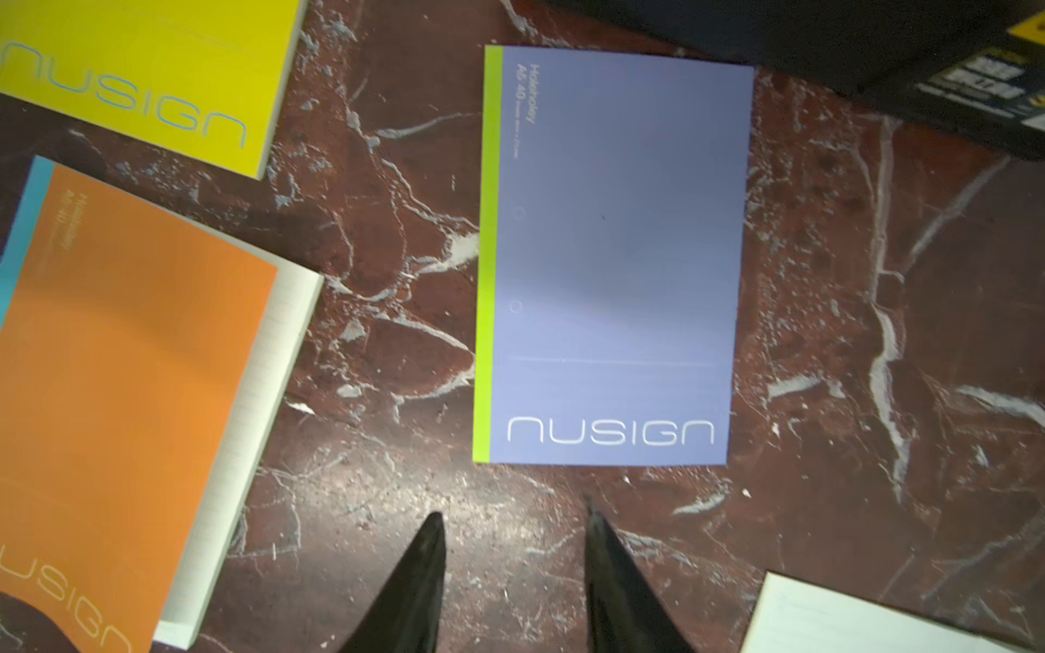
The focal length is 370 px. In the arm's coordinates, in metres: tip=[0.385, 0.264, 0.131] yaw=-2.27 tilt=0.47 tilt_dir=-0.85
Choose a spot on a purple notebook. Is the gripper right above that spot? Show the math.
Purple notebook: pixel (610, 254)
Spot straight below the gripper: (501, 417)
Offset right in the picture ≈ 0.061 m
Offset up in the picture ≈ 0.087 m
Picture right, in the arm's axes = (cos(yaw), sin(yaw)) = (cos(-2.27), sin(-2.27)) = (-0.644, -0.765)
Picture up, in the arm's axes = (-sin(yaw), cos(yaw)) = (0.765, -0.644)
Move = offset right · picture right + offset up · picture up = 0.061 · (-0.644, -0.765) + 0.087 · (0.765, -0.644) = (0.027, -0.103) m
Goal = tip + move = (0.385, 0.264) + (0.027, -0.103) = (0.412, 0.161) m
Length of the move = √(0.027² + (-0.103)²) = 0.106 m
Lined up (within 0.02 m)? 0.106 ≥ 0.02, so no
